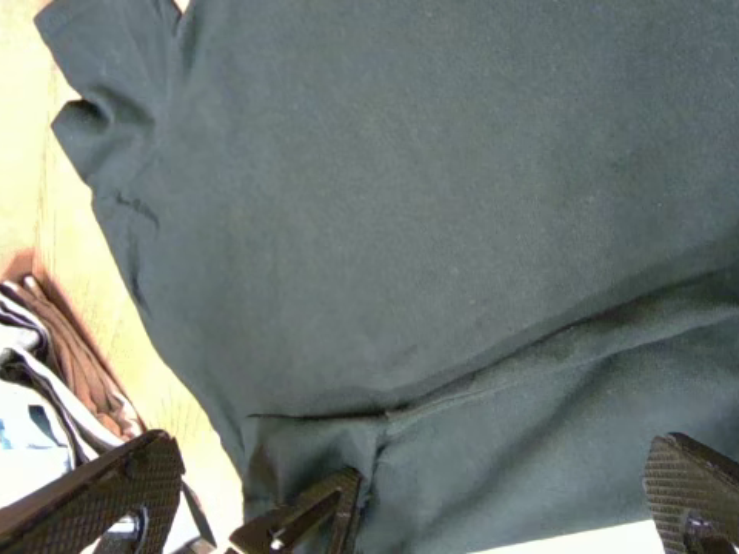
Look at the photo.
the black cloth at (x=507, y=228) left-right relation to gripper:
Right.
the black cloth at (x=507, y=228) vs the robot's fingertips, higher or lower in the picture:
Higher.
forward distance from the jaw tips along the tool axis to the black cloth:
14.3 cm.
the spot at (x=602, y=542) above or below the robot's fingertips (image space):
Below.
